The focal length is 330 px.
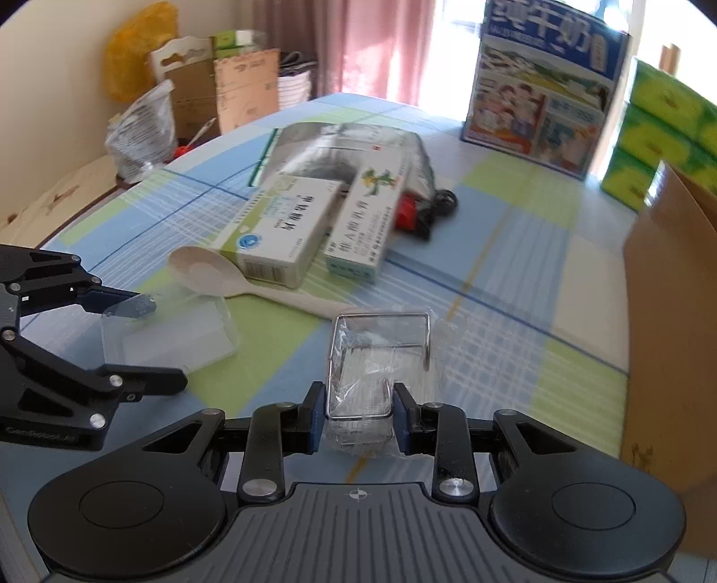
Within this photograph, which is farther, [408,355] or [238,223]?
[238,223]

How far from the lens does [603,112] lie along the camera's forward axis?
1.094 feet

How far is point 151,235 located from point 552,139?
0.553 meters

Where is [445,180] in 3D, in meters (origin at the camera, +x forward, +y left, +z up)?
(0.367, -0.105, 0.152)

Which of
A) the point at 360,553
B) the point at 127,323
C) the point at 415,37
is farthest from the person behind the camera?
the point at 415,37

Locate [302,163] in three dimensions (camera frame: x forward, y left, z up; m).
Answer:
(0.311, 0.054, 0.146)

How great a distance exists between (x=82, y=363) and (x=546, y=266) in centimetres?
39.4

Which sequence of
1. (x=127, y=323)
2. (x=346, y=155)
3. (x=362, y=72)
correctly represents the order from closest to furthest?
1. (x=127, y=323)
2. (x=346, y=155)
3. (x=362, y=72)

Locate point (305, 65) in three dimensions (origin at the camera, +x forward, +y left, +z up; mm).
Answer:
(1178, 226, 1072)

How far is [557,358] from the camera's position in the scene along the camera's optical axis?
0.210 m

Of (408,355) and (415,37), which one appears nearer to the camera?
(408,355)

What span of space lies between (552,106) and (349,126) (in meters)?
0.325

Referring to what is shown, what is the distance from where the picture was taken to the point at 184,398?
0.175m

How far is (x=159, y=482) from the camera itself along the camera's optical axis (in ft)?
0.169

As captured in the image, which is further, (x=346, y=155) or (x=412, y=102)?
(x=412, y=102)

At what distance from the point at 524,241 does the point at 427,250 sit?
0.109 meters

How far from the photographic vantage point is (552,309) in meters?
0.241

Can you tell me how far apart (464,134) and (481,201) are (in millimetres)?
197

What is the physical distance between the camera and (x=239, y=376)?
0.189 meters

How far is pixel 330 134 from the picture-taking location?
305 mm

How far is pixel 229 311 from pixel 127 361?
80mm

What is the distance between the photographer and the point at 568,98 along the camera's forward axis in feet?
1.137

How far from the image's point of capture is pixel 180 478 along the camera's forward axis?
0.054 m
